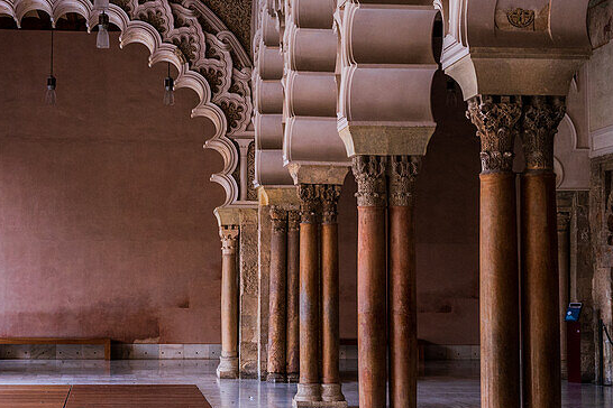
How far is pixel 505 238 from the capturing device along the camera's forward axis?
16.5 ft

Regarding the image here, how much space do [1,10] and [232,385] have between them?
5.33 meters

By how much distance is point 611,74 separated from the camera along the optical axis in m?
13.3

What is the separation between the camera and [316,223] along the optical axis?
32.2 ft

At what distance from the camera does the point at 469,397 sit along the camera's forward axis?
38.0ft

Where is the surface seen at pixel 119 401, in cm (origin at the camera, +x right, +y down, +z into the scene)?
(-186, 198, 1046)

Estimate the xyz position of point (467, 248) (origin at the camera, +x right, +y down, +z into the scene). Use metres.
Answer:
(2.56, 0.71, 17.43)

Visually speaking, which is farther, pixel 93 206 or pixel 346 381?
pixel 93 206

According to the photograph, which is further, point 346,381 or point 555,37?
point 346,381

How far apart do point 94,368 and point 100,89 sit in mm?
4580

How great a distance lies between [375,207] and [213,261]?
31.7 feet

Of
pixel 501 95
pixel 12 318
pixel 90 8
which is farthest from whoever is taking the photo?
pixel 12 318

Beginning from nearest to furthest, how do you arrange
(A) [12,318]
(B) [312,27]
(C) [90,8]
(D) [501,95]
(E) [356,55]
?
(D) [501,95] < (E) [356,55] < (B) [312,27] < (C) [90,8] < (A) [12,318]

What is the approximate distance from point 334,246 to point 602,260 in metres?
5.25

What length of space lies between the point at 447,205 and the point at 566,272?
11.6 ft

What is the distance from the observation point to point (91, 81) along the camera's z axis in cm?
1663

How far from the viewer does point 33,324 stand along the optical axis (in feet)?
53.4

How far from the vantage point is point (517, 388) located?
4.96 meters

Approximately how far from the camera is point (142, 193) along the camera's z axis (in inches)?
656

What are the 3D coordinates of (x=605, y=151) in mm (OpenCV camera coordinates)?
(3629, -642, 13420)

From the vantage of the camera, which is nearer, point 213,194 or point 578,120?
point 578,120

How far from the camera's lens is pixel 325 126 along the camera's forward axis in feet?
31.3

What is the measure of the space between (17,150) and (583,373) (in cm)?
893
